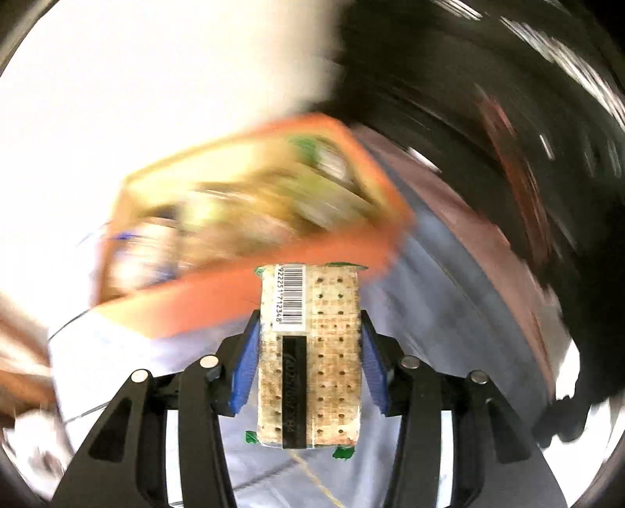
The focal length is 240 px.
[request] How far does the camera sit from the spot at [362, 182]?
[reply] Around 272 millimetres.
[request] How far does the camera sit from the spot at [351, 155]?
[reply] Around 280 millimetres.
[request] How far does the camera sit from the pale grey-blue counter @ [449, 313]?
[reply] Around 272 millimetres.
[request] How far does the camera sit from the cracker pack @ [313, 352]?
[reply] Around 91 millimetres.
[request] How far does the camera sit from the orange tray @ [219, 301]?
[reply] Around 240 millimetres.
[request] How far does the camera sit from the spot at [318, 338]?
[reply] Around 94 millimetres.
